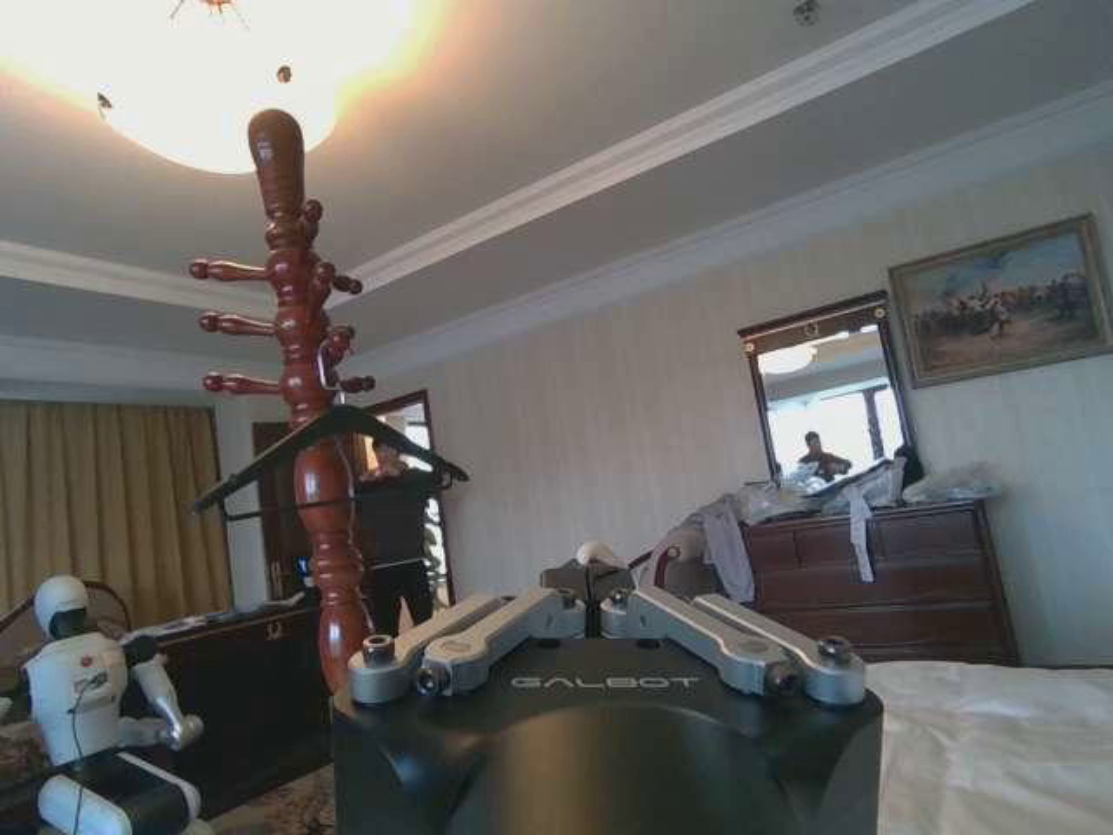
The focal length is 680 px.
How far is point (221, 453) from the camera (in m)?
5.17
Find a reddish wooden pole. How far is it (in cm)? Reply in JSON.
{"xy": [303, 279], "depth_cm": 105.5}
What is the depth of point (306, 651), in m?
3.50
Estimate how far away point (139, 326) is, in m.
3.96
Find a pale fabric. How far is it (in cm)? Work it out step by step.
Location: (101, 482)
Endpoints: (114, 406), (114, 588)
Size in pixels = 588 − 406 = 182 px
Real size ≈ 129.0 cm
Depth = focal length × real size ÷ size in pixels = 680 × 129.0 ÷ 182 = 482.0 cm
